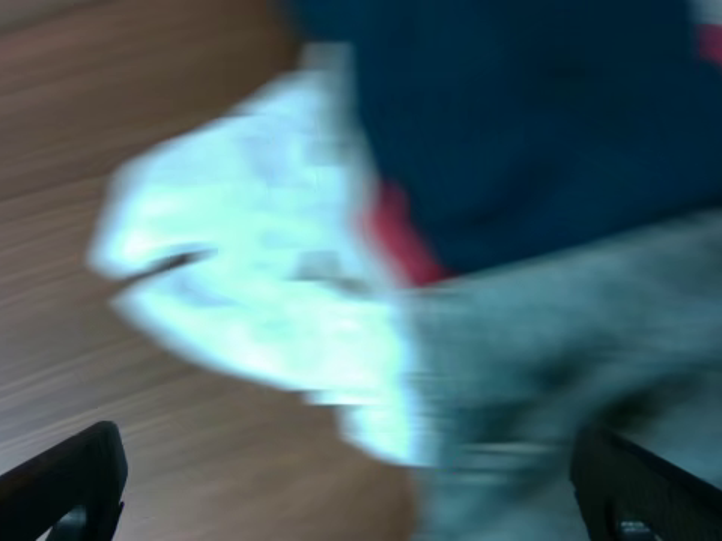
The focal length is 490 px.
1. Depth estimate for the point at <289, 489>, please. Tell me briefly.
Looks like 22.0 cm.
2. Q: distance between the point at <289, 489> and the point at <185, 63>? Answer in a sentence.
I get 24.3 cm.
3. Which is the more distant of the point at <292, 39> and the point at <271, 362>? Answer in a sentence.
The more distant is the point at <292, 39>.
